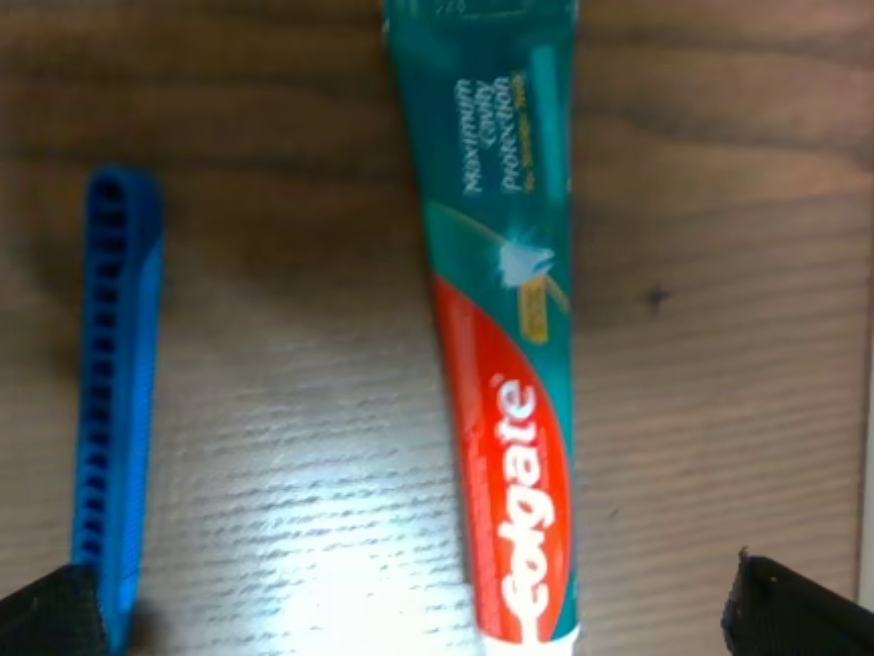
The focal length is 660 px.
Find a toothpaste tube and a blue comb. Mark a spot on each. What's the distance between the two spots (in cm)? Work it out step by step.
Toothpaste tube: pixel (481, 51), depth: about 11.1 cm
Blue comb: pixel (126, 210), depth: about 10.9 cm
Gap in the image plane: about 6.5 cm
Depth gap = 11.1 - 10.9 = 0.2 cm
Straight-line distance = sqrt(gap in the image plane^2 + depth gap^2) = sqrt(6.5^2 + 0.2^2) = 6.5 cm
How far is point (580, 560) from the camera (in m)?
0.149
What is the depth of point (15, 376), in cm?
12.3
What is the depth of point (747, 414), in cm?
14.6
